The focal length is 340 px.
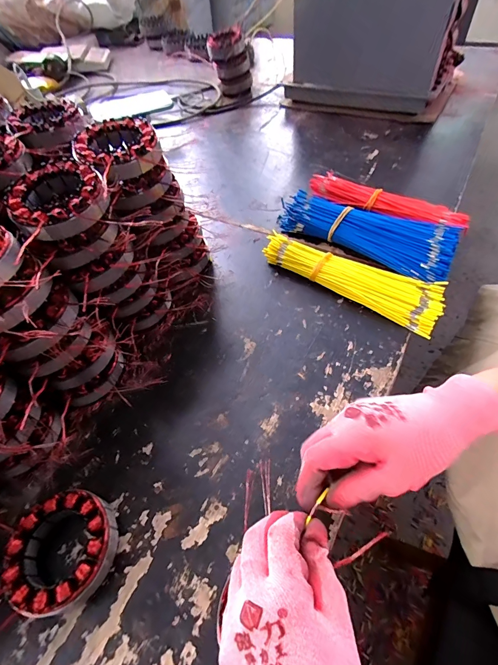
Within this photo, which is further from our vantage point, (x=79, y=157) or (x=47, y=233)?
(x=79, y=157)

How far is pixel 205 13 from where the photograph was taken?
5.646ft

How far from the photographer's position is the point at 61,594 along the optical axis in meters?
0.262

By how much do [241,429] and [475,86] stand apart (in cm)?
92.9

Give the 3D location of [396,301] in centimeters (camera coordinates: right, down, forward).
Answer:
(17.7, -3.7, 40.9)

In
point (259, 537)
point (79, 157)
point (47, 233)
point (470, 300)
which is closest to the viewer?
point (259, 537)

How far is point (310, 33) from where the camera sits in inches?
27.38

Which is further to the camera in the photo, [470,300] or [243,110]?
[470,300]

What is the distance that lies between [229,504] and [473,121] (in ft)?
2.721

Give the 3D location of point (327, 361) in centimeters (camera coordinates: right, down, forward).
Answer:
(8.9, 3.3, 39.0)

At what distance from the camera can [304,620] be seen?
0.623 feet

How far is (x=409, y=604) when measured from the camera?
26.79 inches

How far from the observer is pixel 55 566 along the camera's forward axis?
0.969 feet

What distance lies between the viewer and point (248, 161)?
0.680 m

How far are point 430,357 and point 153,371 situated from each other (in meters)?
0.872

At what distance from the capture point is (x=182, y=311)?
0.455 metres

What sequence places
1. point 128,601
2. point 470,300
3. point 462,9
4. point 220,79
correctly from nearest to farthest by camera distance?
point 128,601
point 462,9
point 220,79
point 470,300

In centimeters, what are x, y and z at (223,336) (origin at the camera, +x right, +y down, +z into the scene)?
(-3.2, 0.6, 43.1)

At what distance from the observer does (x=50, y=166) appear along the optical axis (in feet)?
1.102

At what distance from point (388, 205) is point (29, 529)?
0.586m

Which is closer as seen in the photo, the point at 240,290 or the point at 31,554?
the point at 31,554

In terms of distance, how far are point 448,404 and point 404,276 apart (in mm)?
231

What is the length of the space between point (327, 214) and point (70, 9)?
136.3cm
